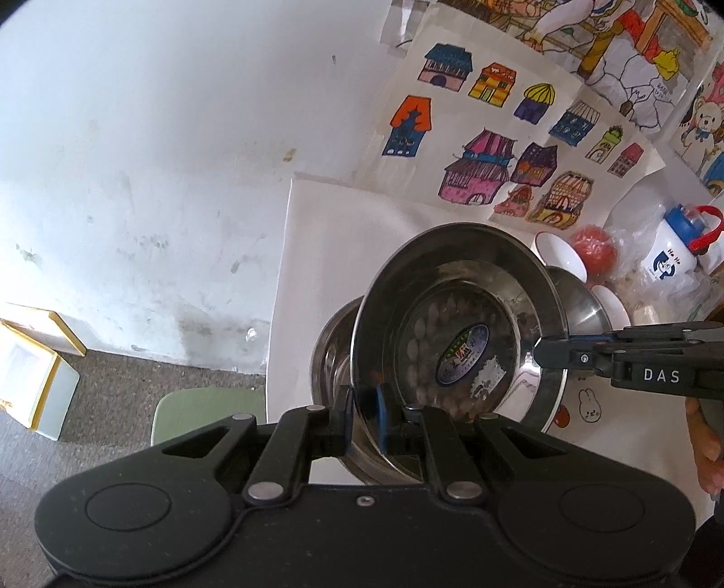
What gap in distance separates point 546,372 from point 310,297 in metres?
0.197

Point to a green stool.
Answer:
[204, 407]

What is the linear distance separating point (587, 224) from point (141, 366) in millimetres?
1058

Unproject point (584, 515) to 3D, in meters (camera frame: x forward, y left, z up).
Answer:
(0.043, -0.040, -0.037)

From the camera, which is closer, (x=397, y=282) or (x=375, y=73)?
(x=397, y=282)

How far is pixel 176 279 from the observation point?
1.675 feet

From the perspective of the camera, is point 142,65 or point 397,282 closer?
point 397,282

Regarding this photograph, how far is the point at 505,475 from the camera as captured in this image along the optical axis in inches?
2.51

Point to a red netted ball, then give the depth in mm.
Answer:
[593,247], 378 mm

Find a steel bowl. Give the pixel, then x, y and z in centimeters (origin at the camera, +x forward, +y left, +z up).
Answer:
(335, 358), at (21.5, 1.9, -2.9)

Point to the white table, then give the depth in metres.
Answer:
(326, 235), 0.327 metres

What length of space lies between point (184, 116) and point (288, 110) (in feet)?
0.383

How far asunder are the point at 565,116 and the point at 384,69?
205mm

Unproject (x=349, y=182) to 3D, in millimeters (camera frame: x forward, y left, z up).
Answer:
(372, 18, 151)

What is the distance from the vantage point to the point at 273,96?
0.276 meters

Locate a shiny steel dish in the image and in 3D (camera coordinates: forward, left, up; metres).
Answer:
(457, 326), at (0.204, -0.058, -0.009)

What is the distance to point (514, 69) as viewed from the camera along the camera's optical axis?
245 millimetres

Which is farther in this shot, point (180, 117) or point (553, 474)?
point (180, 117)

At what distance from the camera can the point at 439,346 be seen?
7.86 inches

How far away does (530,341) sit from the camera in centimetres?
21.2

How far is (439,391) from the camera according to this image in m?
0.197

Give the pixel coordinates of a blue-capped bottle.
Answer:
(674, 253)

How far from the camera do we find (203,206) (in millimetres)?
387
